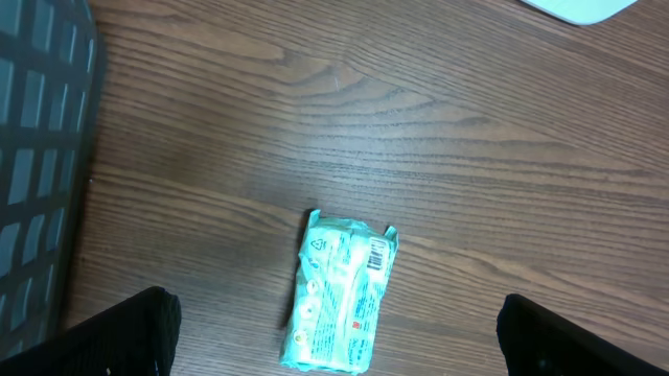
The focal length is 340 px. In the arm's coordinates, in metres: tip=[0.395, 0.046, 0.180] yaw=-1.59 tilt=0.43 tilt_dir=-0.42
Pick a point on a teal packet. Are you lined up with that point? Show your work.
Teal packet: pixel (347, 254)
Spot straight below the gripper: (294, 216)
Error right in the picture ~ 0.041 m
Error up in the picture ~ -0.028 m
Picture right, in the arm's axes = (cos(yaw), sin(yaw)) = (cos(-1.59), sin(-1.59)) = (-0.019, -1.000)
Picture up, in the arm's axes = (-sin(yaw), cos(yaw)) = (1.000, -0.019)
Move = error right * picture right + error up * picture up = 0.041 * (-0.019, -1.000) + (-0.028) * (1.000, -0.019) = (-0.029, -0.040) m
Target = tip + move = (0.395, 0.046) + (-0.029, -0.040) = (0.366, 0.006) m
Length of the move = sqrt((-0.029)**2 + (-0.040)**2) = 0.049 m
Lined up (within 0.02 m)? 0.049 >= 0.02, so no
